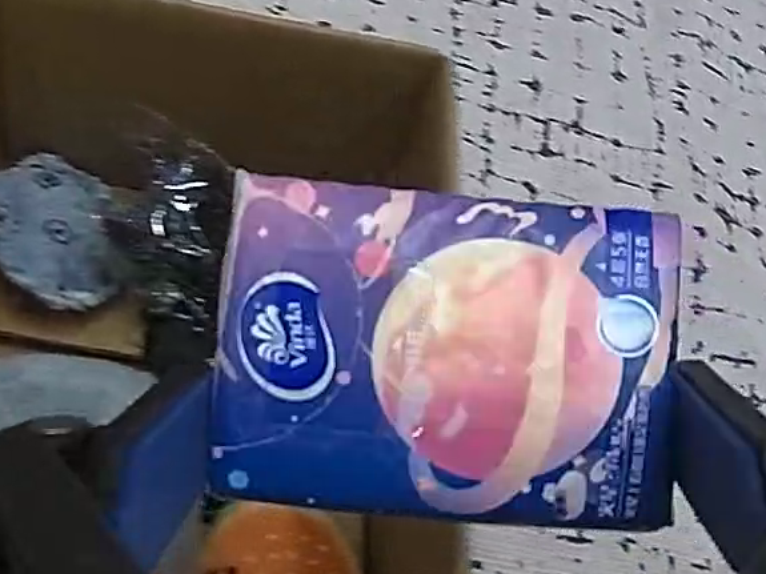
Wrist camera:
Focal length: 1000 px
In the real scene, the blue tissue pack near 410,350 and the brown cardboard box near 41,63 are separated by 21 cm, point to point.
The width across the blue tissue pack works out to 7 cm.
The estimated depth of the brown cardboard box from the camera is 30 cm.
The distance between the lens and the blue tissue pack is 14 cm.
